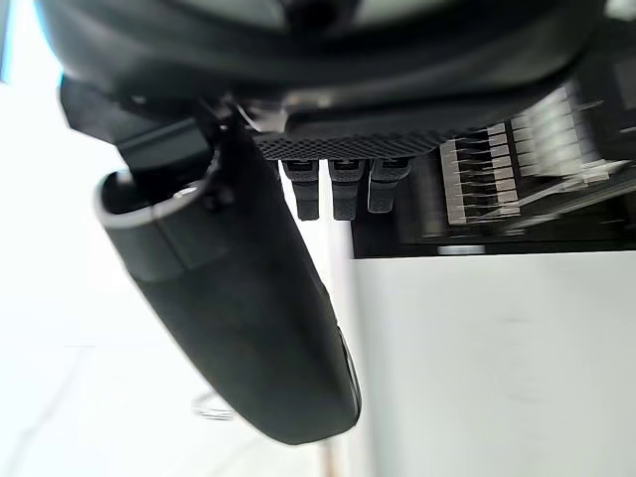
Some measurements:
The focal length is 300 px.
Judge whether point [503, 358] lies more than 200 millimeters away from the camera.
[A] No
[B] Yes
Answer: B
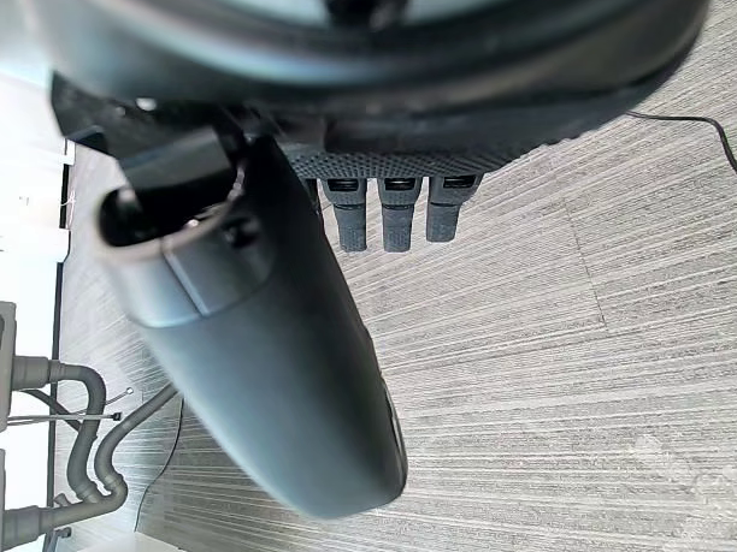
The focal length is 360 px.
Judge whether point [24, 362] lies more than 600 millimeters away from the camera.
[A] Yes
[B] No
Answer: A
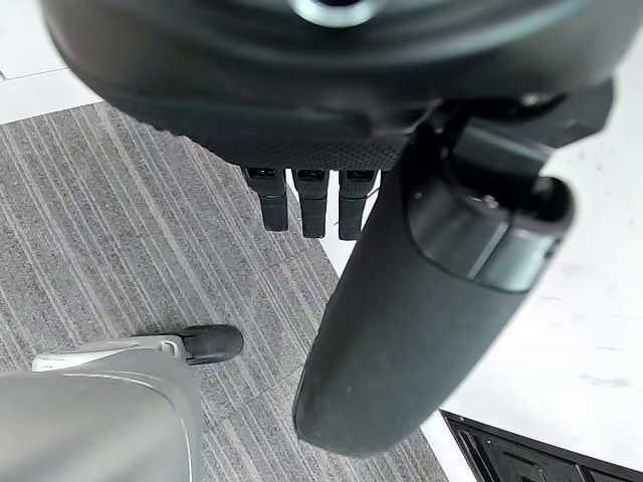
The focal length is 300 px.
Judge whether point [123, 395] lies more than 100 millimeters away from the camera.
[A] Yes
[B] No
Answer: A
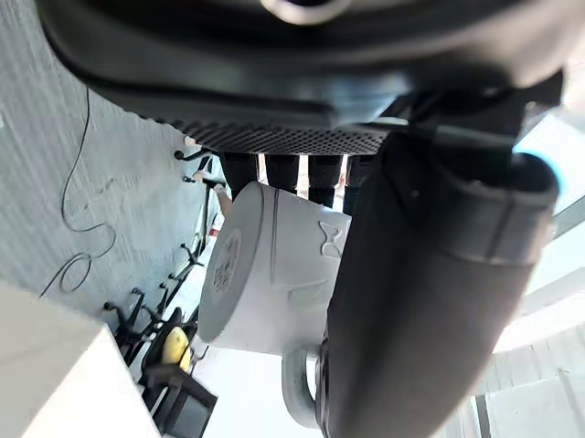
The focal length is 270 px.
Judge whether point [26, 243] lies more than 1900 millimeters away from the camera.
[A] Yes
[B] No
Answer: B
